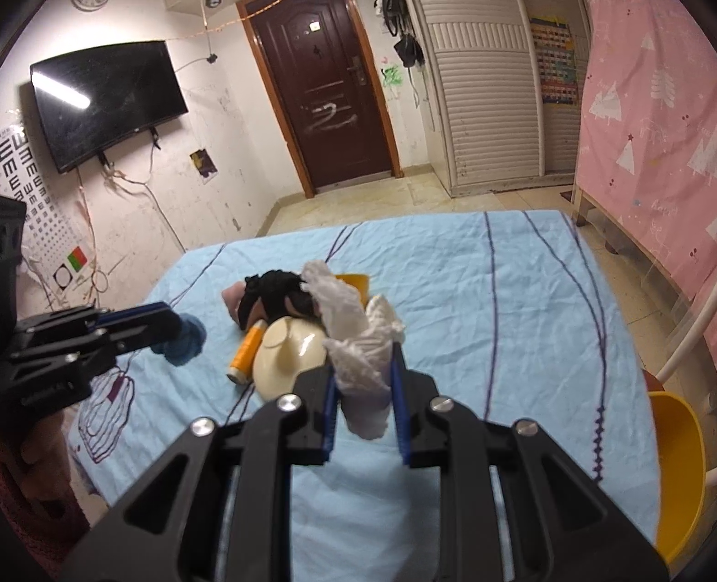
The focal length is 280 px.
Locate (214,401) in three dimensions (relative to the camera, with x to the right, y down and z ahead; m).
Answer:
(-0.117, 0.090, 0.195)

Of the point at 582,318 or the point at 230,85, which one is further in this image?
the point at 230,85

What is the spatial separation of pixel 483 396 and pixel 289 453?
12.6cm

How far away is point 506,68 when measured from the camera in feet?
3.813

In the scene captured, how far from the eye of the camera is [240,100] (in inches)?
72.11

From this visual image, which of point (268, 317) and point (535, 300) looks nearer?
point (535, 300)

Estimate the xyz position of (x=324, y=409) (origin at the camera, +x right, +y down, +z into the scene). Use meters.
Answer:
(-0.010, 0.036, 0.079)

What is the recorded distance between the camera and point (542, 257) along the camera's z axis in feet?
0.700

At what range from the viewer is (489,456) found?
6.5 centimetres

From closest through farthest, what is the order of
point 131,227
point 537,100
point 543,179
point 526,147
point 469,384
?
1. point 469,384
2. point 131,227
3. point 537,100
4. point 526,147
5. point 543,179

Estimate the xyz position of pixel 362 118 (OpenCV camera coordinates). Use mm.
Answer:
(31, -1429, 2031)

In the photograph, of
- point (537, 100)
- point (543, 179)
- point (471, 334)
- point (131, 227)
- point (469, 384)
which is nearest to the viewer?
point (469, 384)

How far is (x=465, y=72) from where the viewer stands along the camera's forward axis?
4.045 feet

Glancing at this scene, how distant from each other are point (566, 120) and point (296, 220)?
229.1 cm

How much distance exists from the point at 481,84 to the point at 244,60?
1.836 m

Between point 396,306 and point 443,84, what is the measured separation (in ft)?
5.658

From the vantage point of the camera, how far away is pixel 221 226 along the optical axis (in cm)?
162.0

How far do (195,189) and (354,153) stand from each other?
1.402 meters

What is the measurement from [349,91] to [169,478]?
2472 millimetres

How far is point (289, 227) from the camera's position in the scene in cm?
217.0

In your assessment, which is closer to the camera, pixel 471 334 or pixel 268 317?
pixel 471 334

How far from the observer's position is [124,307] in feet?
2.773

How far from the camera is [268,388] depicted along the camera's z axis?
0.602ft
